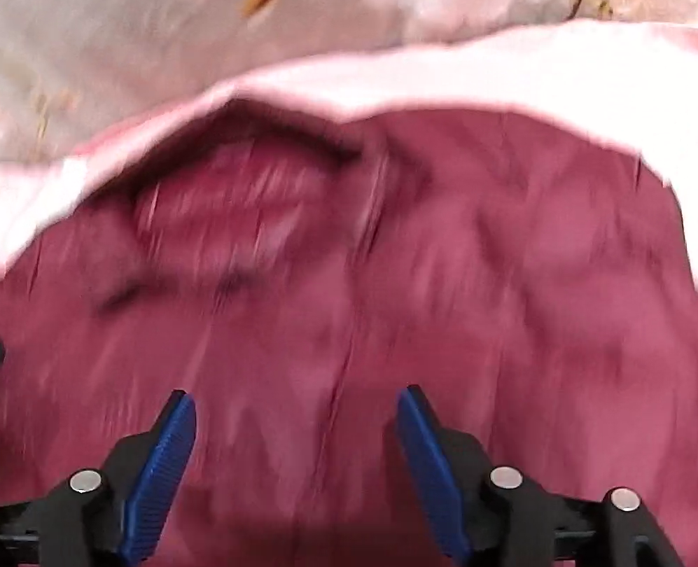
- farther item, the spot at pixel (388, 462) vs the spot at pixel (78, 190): The spot at pixel (78, 190).
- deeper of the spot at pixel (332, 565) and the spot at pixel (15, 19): The spot at pixel (15, 19).
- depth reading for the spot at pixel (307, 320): 193 millimeters.
